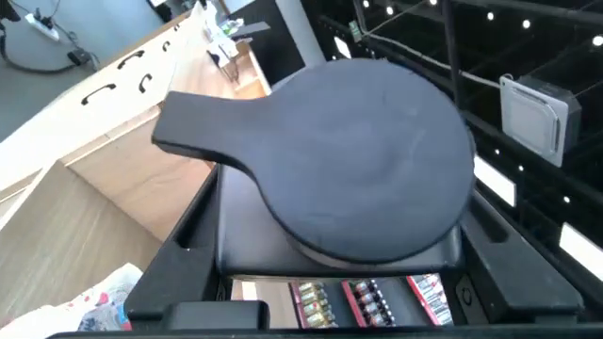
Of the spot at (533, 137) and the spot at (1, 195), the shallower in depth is the spot at (1, 195).
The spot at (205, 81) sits 1.117 m from the camera.
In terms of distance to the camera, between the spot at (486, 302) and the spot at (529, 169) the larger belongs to the spot at (529, 169).
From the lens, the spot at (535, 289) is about 0.066 m away.
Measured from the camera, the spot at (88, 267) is 0.597 m away.
